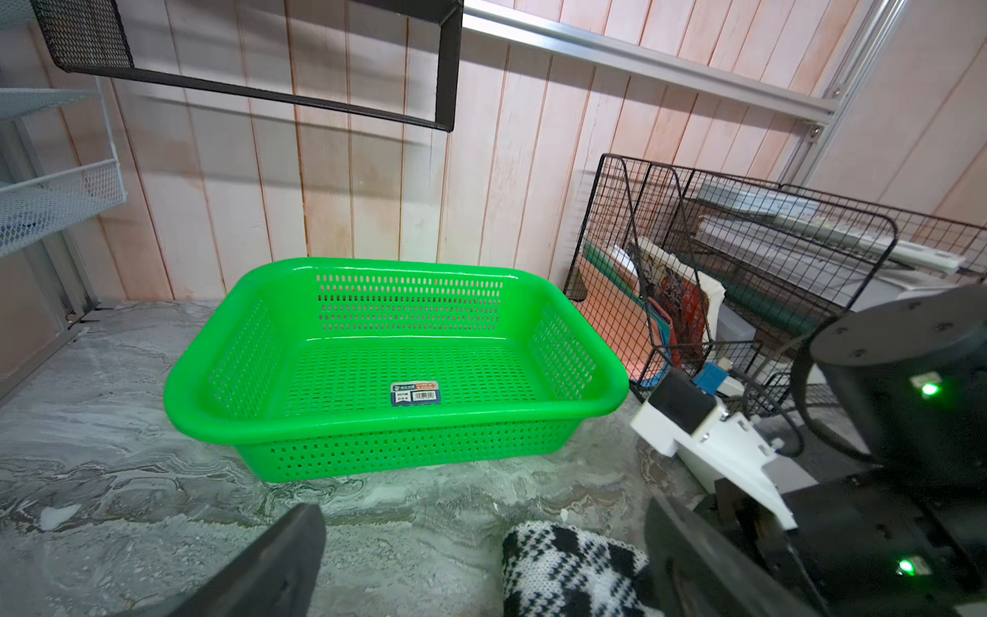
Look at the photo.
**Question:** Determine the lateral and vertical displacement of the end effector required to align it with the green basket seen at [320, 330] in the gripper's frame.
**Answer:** Left 20.9 cm / down 12.7 cm

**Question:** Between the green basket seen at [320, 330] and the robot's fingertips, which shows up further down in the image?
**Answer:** The robot's fingertips

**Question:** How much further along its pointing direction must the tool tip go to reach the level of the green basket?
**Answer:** About 32.1 cm

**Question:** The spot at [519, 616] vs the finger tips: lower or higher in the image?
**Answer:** Lower

